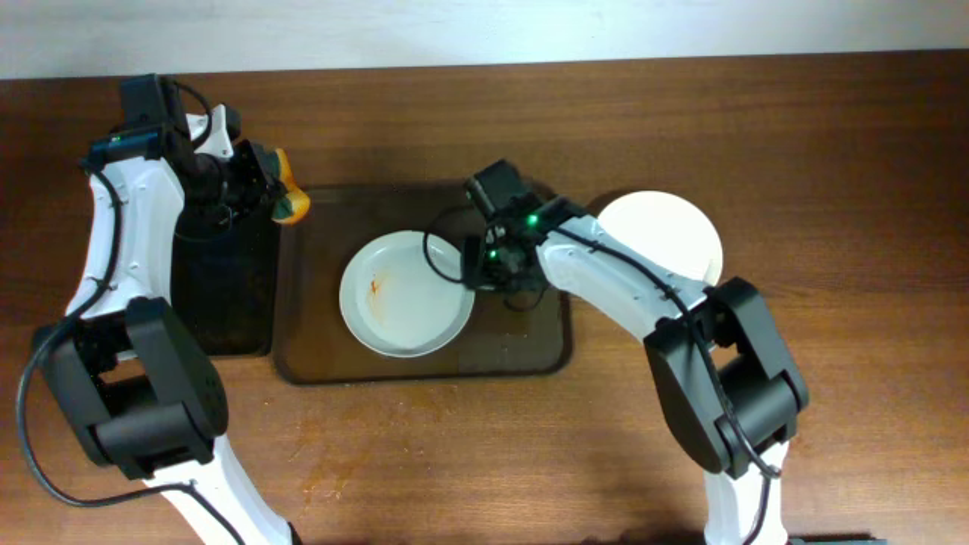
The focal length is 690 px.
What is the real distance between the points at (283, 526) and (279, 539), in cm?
2.1
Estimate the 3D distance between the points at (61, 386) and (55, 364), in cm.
1.8
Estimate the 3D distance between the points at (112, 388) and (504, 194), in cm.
40.5
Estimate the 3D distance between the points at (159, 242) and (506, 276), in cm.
38.3
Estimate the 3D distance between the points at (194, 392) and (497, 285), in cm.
41.4
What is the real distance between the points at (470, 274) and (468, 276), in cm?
0.3
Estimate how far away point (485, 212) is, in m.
0.76
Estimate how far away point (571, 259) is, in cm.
62.2
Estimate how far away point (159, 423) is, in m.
0.51
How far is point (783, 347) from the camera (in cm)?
51.4
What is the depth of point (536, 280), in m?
0.86
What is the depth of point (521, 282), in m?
0.85
